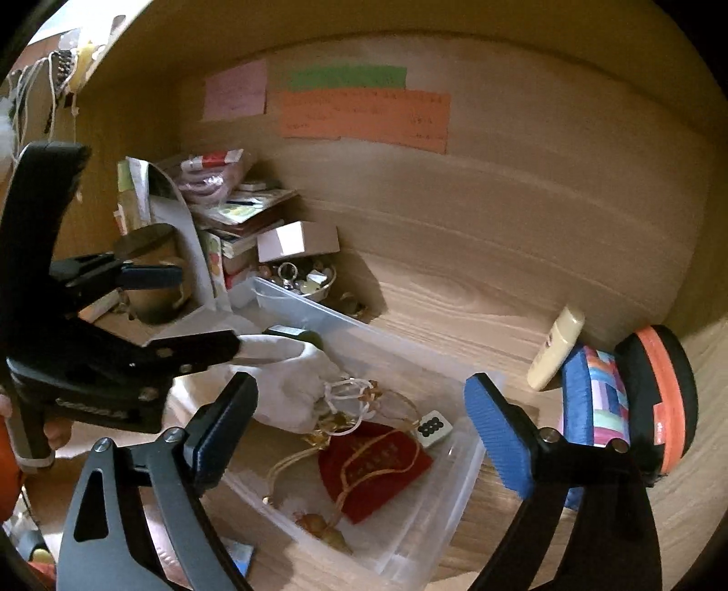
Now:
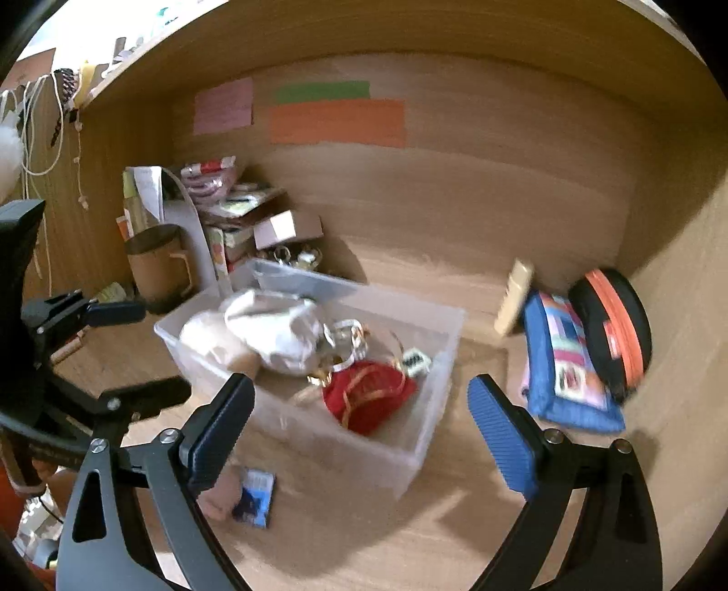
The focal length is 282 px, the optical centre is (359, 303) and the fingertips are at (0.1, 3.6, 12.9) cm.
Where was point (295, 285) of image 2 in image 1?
[300, 312]
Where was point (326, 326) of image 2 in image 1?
[328, 385]
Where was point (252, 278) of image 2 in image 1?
[252, 297]
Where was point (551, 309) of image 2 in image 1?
[596, 370]
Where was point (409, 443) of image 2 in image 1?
[415, 540]
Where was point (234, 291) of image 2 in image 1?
[232, 309]
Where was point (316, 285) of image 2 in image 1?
[324, 319]
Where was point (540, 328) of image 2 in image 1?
[581, 393]
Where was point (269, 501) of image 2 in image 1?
[246, 570]
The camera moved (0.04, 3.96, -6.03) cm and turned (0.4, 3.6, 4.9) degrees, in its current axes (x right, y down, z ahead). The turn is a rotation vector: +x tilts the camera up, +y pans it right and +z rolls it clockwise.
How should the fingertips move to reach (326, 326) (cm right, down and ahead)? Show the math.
In image 1: (328, 385)
Lens distortion: small
Corrected for the turn = (328, 385) rotated by (-0.4, -3.6, -4.9) degrees = (317, 391)
Parallax in y = 391 − 326 = 65 px
Pixels from centre = 391 − 303 = 88 px
Depth = (focal length × move down − pixels from centre × move ahead) ÷ parallax = (282 × 3.96 − 88 × (-6.03)) ÷ 65 = (1116.72 − (-530.64)) ÷ 65 = 1647.36 ÷ 65 = 25.3 cm
Right of the camera = (x − centre x) × depth ÷ focal length = (326 − 359) × 25.3 ÷ 282 = -3.0 cm
Down from the camera = (y − centre y) × depth ÷ focal length = (326 − 303) × 25.3 ÷ 282 = 2.1 cm
Offset = (right, down, depth) − fingertips = (-3.0, 2.1, 25.3) − (0.1, 3.6, 12.9) = (-3.1, -1.5, 12.4) cm
Is that point where the fingertips would close? no
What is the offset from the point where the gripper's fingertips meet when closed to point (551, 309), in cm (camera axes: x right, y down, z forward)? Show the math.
In image 1: (596, 370)
Lens distortion: too large to triangulate
Depth ≈ 26.9 cm
Right of the camera ≈ 22.1 cm
Down from the camera ≈ 0.7 cm
Offset = (right, down, depth) − fingertips = (22.1, 0.7, 26.9) − (0.1, 3.6, 12.9) = (22.0, -2.9, 14.0) cm
Is that point where the fingertips would close? no
